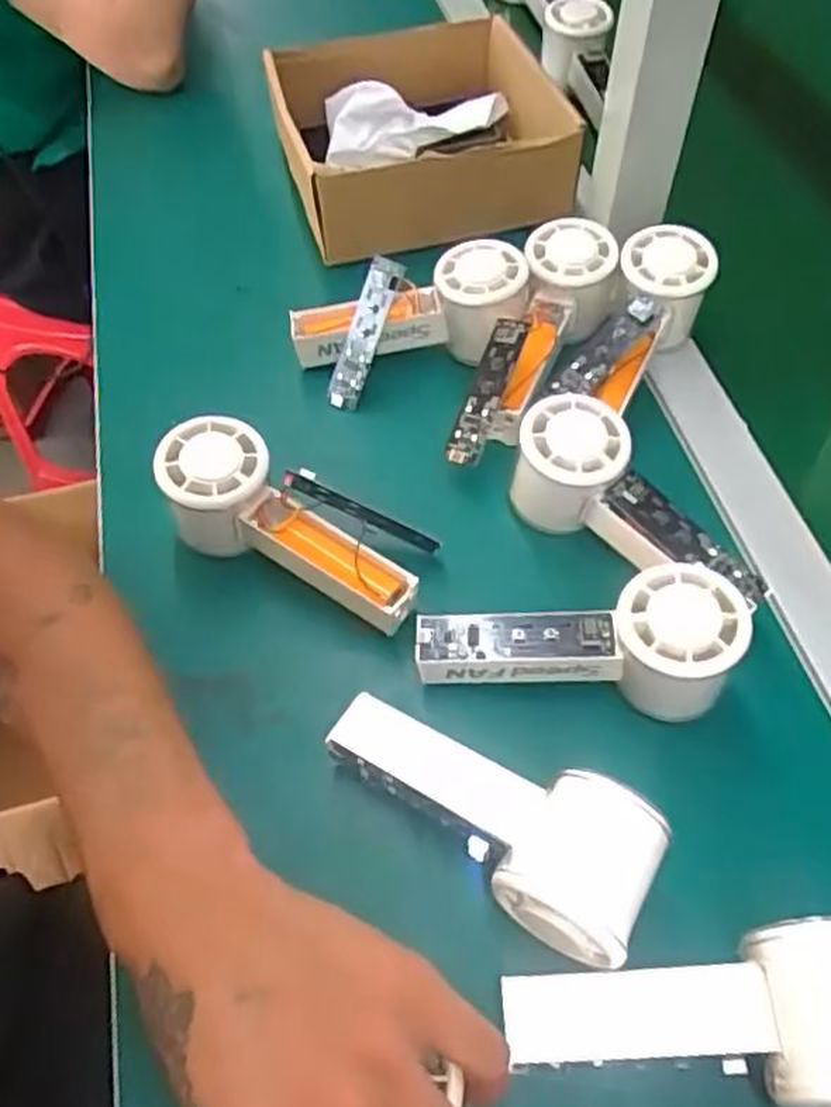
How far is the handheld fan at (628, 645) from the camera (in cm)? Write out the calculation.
Edges: (416, 624), (749, 647)
Actual span ≈ 16.0 cm
Span in the image = √((749 - 416)² + (647 - 624)²) = 334 px
Focal length ≈ 830 px
Distance = focal length · actual span / span in the image = 830 · 16.0 / 334 = 39.8 cm
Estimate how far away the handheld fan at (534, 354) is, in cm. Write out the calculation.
Edges: (571, 218), (473, 465)
Actual span ≈ 16.0 cm
Span in the image = √((571 - 473)² + (465 - 218)²) = 266 px
Distance = focal length · actual span / span in the image = 830 · 16.0 / 266 = 49.9 cm
